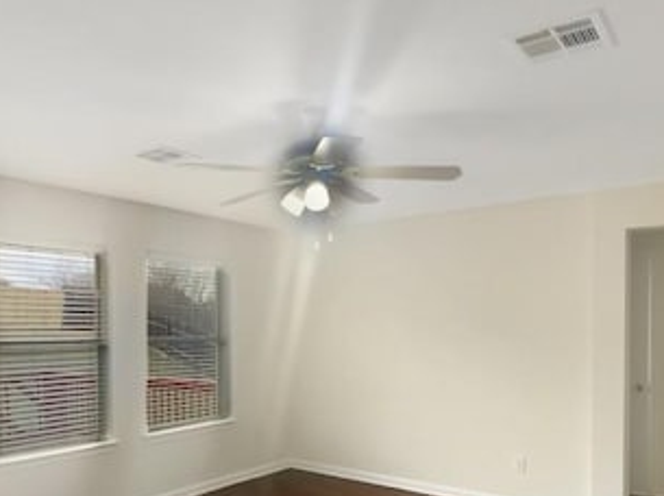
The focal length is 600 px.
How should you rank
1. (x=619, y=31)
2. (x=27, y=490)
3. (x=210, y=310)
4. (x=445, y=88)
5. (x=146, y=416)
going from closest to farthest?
(x=619, y=31)
(x=445, y=88)
(x=27, y=490)
(x=146, y=416)
(x=210, y=310)

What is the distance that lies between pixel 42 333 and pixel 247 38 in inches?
124

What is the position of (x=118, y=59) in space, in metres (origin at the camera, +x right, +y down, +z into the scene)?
(-0.85, -0.74, 2.41)

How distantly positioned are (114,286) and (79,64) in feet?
8.78

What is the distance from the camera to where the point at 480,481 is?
204 inches

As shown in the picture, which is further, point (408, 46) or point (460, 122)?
point (460, 122)

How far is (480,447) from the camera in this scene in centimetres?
521

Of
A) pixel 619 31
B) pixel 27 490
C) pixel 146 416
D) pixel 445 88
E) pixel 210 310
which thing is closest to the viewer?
pixel 619 31

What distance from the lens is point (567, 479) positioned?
4.74 meters

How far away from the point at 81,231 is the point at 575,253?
3.92 m

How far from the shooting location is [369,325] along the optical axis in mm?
6016

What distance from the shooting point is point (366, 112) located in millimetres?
2971

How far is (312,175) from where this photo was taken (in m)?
3.29

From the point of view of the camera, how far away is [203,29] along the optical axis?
2175mm

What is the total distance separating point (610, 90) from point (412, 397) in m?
3.61

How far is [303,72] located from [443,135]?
1.12m

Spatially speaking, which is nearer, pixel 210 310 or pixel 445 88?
pixel 445 88

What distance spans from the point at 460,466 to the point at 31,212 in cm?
414

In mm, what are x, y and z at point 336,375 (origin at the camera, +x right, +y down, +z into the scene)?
(33, 1351, 6177)

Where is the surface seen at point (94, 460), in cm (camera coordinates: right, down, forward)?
(-187, 168, 451)

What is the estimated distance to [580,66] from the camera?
2511 mm

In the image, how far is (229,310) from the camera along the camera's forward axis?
5.92 meters

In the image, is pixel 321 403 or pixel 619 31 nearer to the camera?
pixel 619 31
